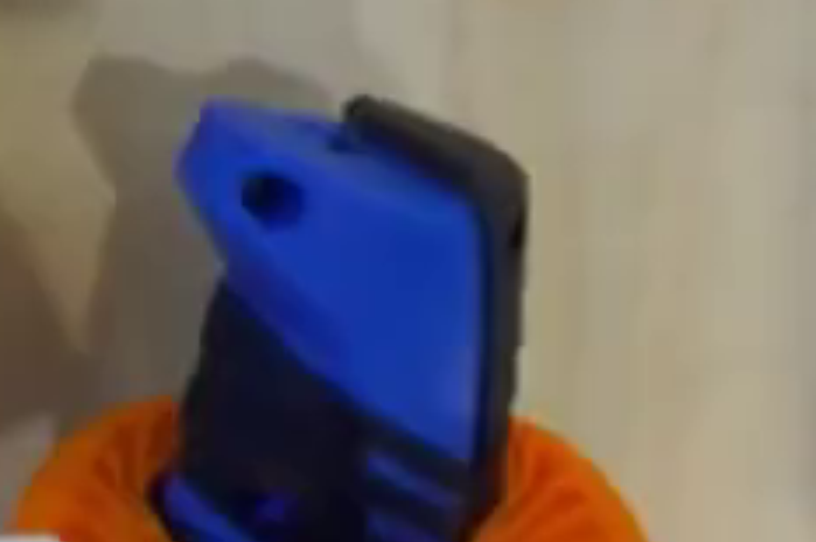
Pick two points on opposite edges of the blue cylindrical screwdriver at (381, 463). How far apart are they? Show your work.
True span ≈ 4.1 cm
Edge pixels: (177, 446), (501, 473)
Span in the image = √((501 − 177)² + (473 − 446)²) = 325 px
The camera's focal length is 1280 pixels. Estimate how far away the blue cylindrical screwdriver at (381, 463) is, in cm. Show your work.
Depth = focal length × true span / span in the image = 1280 × 4.1 / 325 = 16.1 cm
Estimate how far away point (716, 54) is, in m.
0.251
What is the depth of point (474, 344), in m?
0.150
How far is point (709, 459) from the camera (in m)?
0.309
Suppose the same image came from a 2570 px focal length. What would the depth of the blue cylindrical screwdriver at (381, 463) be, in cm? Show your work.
Depth = focal length × true span / span in the image = 2570 × 4.1 / 325 = 32.4 cm
